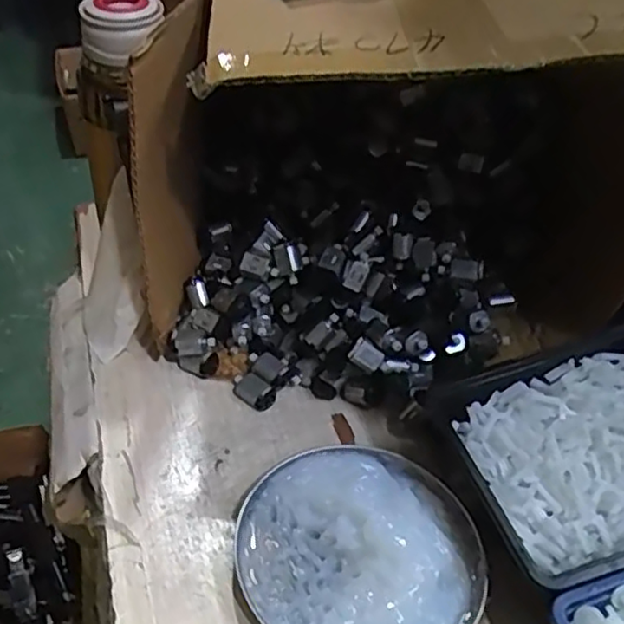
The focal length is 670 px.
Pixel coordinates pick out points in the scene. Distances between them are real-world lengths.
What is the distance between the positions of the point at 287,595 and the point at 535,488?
161mm

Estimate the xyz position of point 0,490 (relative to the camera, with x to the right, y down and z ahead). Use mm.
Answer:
(-379, 217, 770)

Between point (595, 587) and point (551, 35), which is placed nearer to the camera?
point (595, 587)

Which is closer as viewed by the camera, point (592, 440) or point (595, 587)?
point (595, 587)

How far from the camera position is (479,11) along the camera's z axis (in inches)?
16.36

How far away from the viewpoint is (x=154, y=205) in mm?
437

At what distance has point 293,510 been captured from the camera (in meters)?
0.41

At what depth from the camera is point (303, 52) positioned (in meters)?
0.38

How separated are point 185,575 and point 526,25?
367 mm

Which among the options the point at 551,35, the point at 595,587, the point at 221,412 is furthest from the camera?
the point at 221,412

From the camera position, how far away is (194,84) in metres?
0.36

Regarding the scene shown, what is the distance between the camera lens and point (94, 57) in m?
0.42

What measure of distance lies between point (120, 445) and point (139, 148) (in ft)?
0.63

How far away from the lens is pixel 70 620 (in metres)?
0.66

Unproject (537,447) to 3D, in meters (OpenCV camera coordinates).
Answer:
(0.139, 0.085, 0.421)

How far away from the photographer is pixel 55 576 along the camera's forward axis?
69.1cm

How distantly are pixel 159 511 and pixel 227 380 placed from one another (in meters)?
0.12

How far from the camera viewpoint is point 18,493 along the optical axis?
2.539ft

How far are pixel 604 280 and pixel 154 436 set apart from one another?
1.060 ft

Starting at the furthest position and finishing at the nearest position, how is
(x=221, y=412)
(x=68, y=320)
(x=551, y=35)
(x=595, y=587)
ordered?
(x=68, y=320), (x=221, y=412), (x=551, y=35), (x=595, y=587)

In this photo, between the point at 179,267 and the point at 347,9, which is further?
the point at 179,267

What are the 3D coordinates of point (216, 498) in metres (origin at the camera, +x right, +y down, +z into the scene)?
(-0.062, 0.121, 0.418)

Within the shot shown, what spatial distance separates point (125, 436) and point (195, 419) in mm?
50
